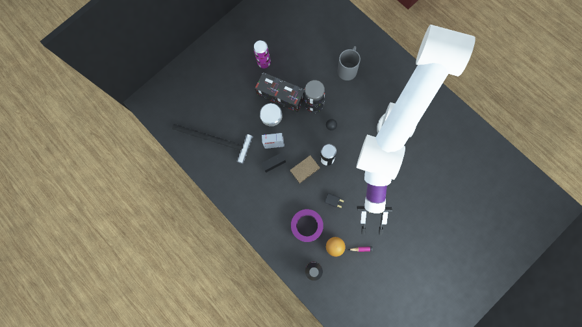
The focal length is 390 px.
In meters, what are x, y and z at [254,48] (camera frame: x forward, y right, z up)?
(1.446, -0.135, 0.421)

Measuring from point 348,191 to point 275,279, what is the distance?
77.0cm

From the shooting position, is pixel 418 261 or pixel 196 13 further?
pixel 196 13

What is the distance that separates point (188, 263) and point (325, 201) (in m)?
0.958

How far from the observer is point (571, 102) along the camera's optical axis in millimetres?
2094

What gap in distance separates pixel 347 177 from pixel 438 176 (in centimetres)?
33.4

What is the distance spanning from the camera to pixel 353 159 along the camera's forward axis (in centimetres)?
147.8

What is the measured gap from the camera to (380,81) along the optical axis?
5.041 feet

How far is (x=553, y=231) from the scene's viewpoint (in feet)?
4.555

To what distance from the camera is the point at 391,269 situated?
1.389 metres

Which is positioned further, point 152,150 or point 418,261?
point 152,150

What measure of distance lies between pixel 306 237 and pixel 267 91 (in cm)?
55.6

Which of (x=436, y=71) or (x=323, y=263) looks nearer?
(x=436, y=71)

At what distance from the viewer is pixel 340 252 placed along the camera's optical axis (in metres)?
1.358

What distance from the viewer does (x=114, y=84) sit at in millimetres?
1457

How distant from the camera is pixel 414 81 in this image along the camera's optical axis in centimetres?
96.8

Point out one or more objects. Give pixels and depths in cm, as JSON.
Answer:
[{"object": "box", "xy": [304, 169], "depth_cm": 145.6}, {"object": "can", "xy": [262, 54], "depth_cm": 145.3}, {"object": "plug", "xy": [332, 200], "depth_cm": 142.5}, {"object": "jar", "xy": [314, 96], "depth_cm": 137.4}]

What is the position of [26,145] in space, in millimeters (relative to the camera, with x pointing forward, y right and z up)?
(2198, -1472, 103)
